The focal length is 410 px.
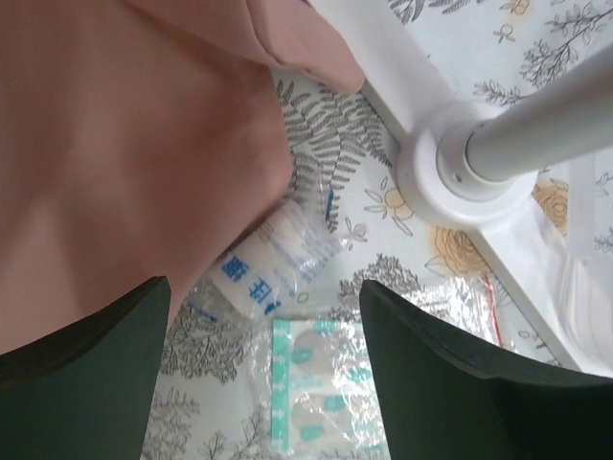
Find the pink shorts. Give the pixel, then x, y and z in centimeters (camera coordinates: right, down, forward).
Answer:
[56, 144], at (-12.2, -4.2, 19.0)

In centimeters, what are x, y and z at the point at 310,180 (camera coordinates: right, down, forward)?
(0.2, -2.5, 21.2)

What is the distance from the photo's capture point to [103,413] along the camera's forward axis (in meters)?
0.087

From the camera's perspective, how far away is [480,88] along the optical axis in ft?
0.719

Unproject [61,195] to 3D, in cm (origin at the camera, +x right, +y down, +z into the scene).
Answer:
(-12.0, -1.7, 19.1)

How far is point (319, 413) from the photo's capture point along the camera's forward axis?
209mm

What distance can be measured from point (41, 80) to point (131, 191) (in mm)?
70

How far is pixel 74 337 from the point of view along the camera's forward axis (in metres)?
0.086

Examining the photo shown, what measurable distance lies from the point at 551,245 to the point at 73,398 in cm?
19.8

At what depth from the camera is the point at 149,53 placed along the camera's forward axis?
0.188 m

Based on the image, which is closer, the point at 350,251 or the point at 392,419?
the point at 392,419

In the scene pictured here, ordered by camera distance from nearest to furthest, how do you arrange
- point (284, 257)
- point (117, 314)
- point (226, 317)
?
1. point (117, 314)
2. point (284, 257)
3. point (226, 317)

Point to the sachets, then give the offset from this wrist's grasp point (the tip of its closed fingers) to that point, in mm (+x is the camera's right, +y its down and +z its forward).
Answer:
(279,261), offset (2, -7, 33)

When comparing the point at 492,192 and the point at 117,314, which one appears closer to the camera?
the point at 117,314

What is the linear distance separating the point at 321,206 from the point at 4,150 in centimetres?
16.4

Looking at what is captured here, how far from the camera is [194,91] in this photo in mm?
194

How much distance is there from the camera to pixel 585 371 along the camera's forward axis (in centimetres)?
19.6

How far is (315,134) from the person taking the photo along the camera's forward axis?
21.4cm

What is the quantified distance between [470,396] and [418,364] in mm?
24
